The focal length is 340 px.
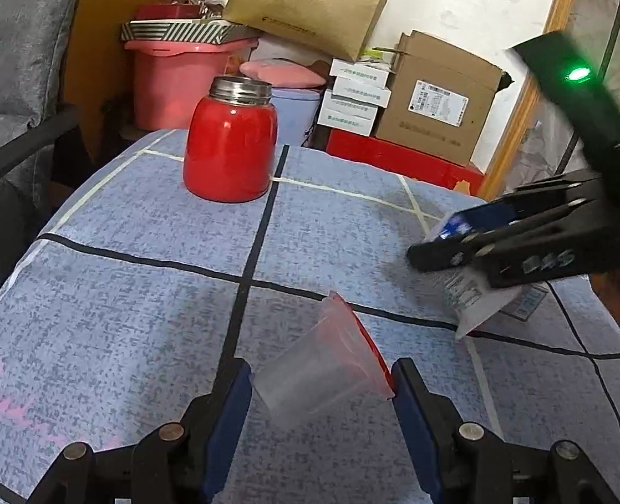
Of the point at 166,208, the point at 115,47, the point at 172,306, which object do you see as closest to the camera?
the point at 172,306

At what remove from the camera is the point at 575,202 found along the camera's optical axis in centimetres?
13.1

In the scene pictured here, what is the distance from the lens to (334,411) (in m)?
0.152

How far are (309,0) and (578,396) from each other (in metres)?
0.714

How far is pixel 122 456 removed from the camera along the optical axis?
0.065 m

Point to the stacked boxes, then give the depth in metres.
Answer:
(438,102), 0.665 metres

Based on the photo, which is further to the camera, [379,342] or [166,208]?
[166,208]

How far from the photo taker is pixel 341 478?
0.125m

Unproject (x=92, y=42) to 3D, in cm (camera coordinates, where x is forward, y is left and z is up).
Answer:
(42.7, 38.4, 37.6)

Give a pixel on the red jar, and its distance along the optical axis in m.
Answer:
(230, 144), 0.262 m

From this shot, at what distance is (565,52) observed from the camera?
8.8 centimetres

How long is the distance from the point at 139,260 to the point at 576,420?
0.328 m

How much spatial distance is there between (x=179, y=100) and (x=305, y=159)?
1.213 ft

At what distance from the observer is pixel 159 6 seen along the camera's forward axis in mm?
502

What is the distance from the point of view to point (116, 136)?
2.011 feet

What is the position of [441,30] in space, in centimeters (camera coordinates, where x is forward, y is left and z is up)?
(70.5, -33.3, 58.7)

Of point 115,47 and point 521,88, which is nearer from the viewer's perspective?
point 115,47

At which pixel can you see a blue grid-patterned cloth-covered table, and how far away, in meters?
[116,310], 0.167 meters

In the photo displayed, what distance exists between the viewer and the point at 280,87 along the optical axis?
0.669 metres

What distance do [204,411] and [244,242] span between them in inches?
6.64
